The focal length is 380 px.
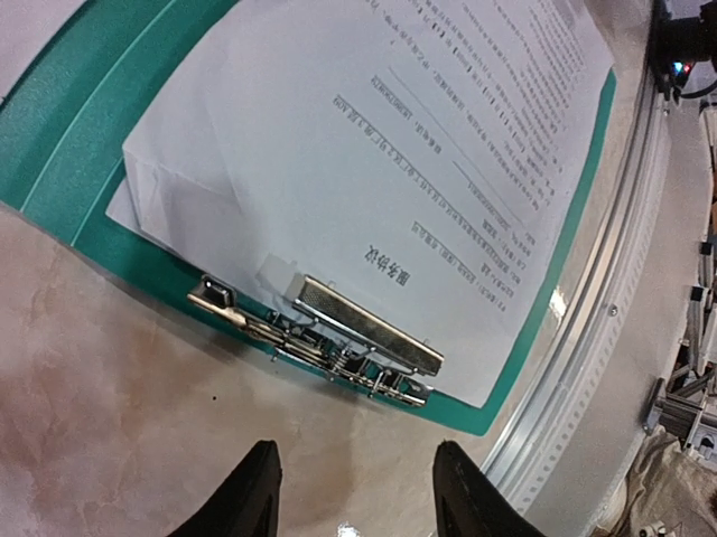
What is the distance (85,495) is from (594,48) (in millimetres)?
406

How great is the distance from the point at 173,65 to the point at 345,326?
10.3 cm

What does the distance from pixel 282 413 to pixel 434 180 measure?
115mm

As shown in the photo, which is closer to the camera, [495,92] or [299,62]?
[299,62]

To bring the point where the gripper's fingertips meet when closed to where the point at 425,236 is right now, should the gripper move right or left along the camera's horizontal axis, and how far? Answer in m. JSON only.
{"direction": "right", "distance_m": 0.029}

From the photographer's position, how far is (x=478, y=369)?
0.196 m

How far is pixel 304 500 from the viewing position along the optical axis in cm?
15.4

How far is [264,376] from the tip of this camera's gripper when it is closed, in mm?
57

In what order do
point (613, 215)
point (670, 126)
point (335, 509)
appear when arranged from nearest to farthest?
1. point (335, 509)
2. point (613, 215)
3. point (670, 126)

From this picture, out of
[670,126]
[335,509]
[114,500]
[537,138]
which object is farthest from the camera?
[670,126]

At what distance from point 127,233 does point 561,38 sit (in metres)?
0.270

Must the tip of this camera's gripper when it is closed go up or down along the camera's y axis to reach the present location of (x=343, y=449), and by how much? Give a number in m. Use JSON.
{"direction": "down", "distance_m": 0.032}

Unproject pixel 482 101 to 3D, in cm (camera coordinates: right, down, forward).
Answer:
(6.2, -7.9, 16.8)

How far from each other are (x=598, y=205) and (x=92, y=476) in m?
0.349

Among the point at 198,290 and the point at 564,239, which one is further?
the point at 564,239

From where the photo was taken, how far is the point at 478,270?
18.3 centimetres

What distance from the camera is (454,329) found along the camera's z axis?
179 mm

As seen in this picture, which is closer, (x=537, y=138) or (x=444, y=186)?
(x=444, y=186)

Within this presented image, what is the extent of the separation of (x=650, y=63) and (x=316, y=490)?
52.7cm

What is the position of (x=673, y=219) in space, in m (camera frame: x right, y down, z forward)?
(0.435, -0.060, 0.394)

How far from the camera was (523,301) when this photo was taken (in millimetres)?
209

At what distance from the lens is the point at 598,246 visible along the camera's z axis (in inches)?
10.27

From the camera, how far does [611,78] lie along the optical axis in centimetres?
25.1

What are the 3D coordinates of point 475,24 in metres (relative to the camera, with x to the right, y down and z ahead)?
(0.060, -0.120, 0.159)

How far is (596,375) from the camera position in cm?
29.7

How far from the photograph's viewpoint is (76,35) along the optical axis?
0.271 feet

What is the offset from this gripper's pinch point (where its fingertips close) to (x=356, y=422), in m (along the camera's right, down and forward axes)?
(0.000, 0.019, 0.069)
